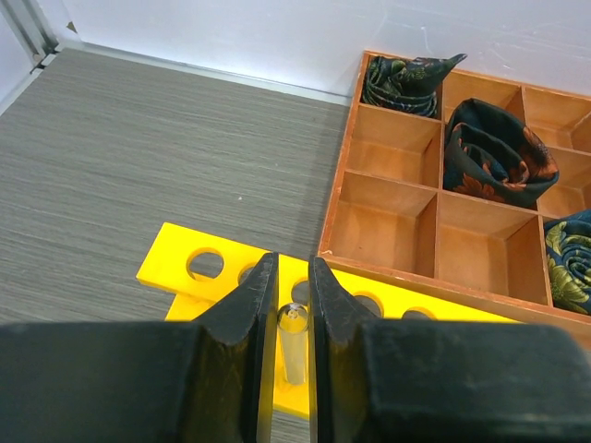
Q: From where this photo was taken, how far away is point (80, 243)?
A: roughly 30.9 cm
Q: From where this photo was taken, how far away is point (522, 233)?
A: roughly 30.9 cm
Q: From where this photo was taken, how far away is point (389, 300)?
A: roughly 20.4 cm
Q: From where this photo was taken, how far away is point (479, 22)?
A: roughly 34.5 cm
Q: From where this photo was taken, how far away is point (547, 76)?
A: roughly 37.4 cm
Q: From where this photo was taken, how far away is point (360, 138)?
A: roughly 38.1 cm
